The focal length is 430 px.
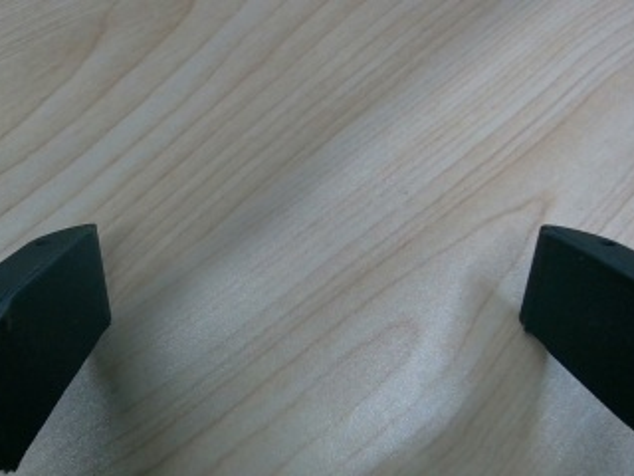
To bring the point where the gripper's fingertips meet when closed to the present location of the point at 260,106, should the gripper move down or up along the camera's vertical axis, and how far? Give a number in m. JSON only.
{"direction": "up", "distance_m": 0.043}

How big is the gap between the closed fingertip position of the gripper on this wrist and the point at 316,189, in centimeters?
1.9

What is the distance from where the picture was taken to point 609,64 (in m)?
0.149

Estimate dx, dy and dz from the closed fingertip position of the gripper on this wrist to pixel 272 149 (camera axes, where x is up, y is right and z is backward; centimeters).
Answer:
(2.8, -1.3, -1.5)

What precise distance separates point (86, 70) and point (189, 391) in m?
0.110

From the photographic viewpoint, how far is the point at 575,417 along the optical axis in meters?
0.102

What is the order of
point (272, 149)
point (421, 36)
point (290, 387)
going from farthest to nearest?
point (421, 36) > point (272, 149) > point (290, 387)

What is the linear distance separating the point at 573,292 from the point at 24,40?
0.177 m

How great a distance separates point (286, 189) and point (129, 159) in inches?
1.86

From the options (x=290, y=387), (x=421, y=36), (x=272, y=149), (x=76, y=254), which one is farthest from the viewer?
(x=421, y=36)

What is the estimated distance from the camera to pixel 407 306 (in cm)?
11.0

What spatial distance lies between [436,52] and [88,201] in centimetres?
12.1

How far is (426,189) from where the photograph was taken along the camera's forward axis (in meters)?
0.124

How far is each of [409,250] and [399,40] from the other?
7.8 centimetres

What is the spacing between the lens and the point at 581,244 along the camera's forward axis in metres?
0.082

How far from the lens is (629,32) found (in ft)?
0.513

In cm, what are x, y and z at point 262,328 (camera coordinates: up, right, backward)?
(-2.2, -1.4, -10.5)

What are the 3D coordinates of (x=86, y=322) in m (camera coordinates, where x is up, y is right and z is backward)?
(-0.016, -0.043, -0.076)

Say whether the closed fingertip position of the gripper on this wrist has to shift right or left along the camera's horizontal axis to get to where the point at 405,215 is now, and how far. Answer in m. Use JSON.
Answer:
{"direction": "right", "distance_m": 0.024}

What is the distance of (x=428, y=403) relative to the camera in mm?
100

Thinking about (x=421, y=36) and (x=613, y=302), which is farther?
(x=421, y=36)

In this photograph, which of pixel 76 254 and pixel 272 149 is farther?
pixel 272 149

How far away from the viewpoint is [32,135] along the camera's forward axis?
0.405 feet

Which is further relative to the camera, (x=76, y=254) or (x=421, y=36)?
(x=421, y=36)

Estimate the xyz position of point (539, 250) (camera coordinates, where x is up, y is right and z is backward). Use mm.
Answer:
(-3, 44, -90)

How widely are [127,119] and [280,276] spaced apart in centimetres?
7.0

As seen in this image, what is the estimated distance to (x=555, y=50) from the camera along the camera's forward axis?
0.495 feet
